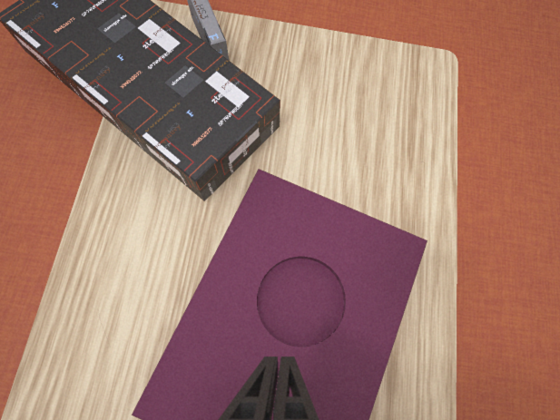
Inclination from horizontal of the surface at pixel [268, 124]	90 degrees
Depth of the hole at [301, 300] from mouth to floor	0.6 centimeters
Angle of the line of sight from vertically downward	19 degrees
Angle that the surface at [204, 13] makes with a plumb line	89 degrees
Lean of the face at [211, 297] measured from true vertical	90 degrees
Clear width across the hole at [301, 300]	4.9 centimeters
